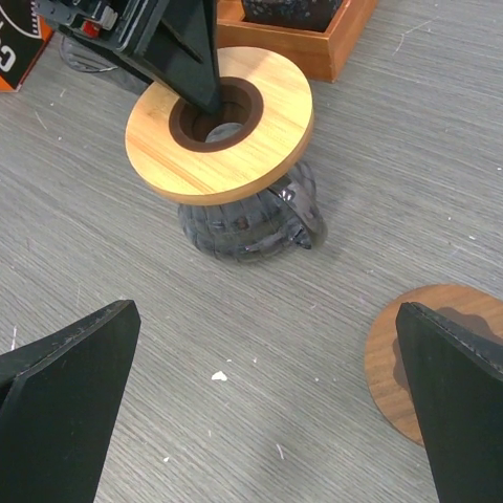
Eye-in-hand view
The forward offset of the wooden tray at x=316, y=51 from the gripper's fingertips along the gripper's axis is 12.0 in.
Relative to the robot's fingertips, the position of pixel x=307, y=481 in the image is lower.
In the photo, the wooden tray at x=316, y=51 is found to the right of the gripper.
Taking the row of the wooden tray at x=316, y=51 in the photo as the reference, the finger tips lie below it.
